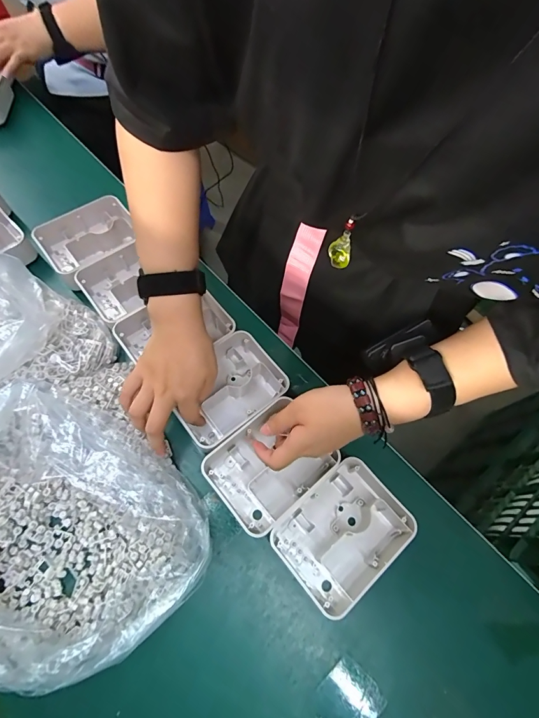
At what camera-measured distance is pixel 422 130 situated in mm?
184

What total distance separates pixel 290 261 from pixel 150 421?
228mm

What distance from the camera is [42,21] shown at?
0.61 m

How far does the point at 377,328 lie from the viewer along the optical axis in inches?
15.76

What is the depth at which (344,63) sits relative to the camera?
0.18 meters

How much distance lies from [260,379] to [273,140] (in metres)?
0.27

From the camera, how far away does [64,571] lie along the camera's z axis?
0.35 meters

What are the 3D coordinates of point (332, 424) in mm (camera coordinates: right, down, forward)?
(56, 58, 317)

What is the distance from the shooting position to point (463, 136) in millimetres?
172

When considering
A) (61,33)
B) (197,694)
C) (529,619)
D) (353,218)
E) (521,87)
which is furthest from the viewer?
(61,33)

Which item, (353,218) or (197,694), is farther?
(197,694)

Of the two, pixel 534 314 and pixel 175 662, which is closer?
pixel 534 314

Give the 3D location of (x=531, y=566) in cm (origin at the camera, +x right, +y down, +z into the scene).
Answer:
(31.8, 25.3, 43.8)

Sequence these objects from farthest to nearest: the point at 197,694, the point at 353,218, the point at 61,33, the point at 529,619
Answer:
1. the point at 61,33
2. the point at 529,619
3. the point at 197,694
4. the point at 353,218

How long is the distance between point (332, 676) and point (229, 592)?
11.9cm

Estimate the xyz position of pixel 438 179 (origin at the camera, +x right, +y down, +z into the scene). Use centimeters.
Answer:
(9.1, -9.7, 19.4)

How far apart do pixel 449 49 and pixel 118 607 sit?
0.46 m

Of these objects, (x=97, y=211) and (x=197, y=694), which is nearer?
(x=197, y=694)

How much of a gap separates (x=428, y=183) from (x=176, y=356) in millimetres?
255

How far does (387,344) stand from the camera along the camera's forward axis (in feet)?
1.14

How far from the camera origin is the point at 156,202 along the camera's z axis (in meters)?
0.34

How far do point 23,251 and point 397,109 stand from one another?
49.7 centimetres

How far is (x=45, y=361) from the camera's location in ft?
1.34
